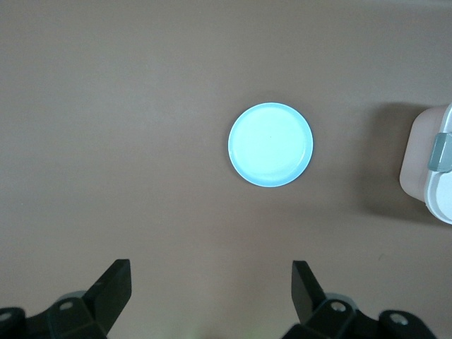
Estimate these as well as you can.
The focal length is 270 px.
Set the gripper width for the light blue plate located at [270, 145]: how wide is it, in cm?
18.6 centimetres
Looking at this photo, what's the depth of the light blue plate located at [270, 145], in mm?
616 millimetres
